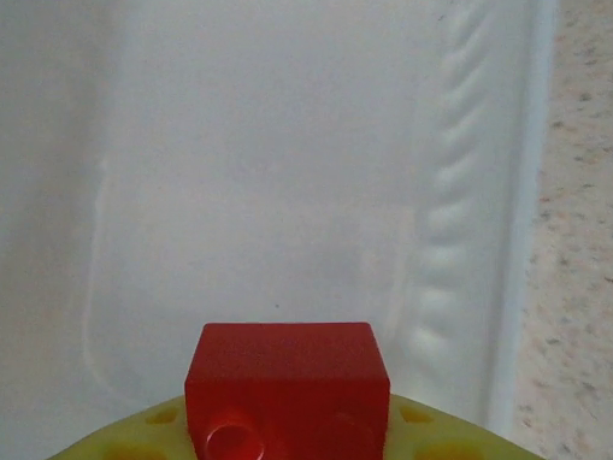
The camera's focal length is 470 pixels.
[request] What distance is the spot at (x=280, y=142) from the camera at? (Unit: inches) Answer in a sentence.
[reply] It's about 7.5 inches away.
[request] Could you tell me how far apart the spot at (x=272, y=27) and the spot at (x=453, y=358) really are? (Unit: inches) Tell me briefly.
[reply] Roughly 5.8 inches in a straight line.
[request] Tell me the distance between the camera and the spot at (x=35, y=53). (Unit: inches) Tell me briefly.
[reply] 5.9 inches, roughly.
[request] Under 3 inches from the camera, the spot at (x=457, y=388)? True or false?
[reply] False.
[request] If you measured straight from the spot at (x=457, y=388) to the spot at (x=432, y=90) with a ruler, what would you get? (Unit: inches) Answer in a sentence.
[reply] It's about 4.4 inches.
[request] Does the spot at (x=453, y=358) sit beyond the 10 inches mark from the camera? True or false?
[reply] False.
[request] Estimate the camera's range to the spot at (x=64, y=75). (Unit: inches) Tell me briefly.
[reply] Close to 6.5 inches.
[request] What distance is the spot at (x=432, y=90) from the camera at? (Unit: inches) Answer in a sentence.
[reply] That's 7.4 inches.
